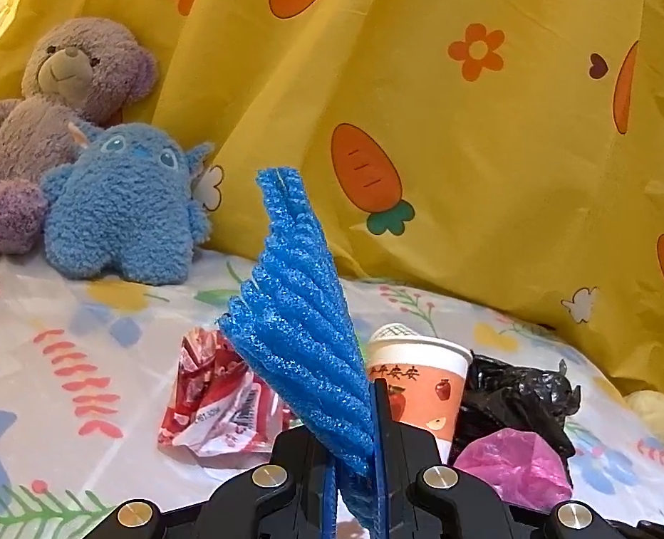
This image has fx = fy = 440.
the surface at x=172, y=223 depth: 43 cm
est. distance the surface at x=164, y=416 to the surface at x=172, y=223: 23 cm
estimated depth of the surface at x=63, y=131: 45 cm
Euclidean distance the surface at x=63, y=131 to the surface at x=557, y=411: 61 cm
the surface at x=563, y=257 vs the surface at x=557, y=411 nearer camera: the surface at x=557, y=411
distant one of the surface at x=164, y=416, the surface at x=114, y=123: the surface at x=114, y=123
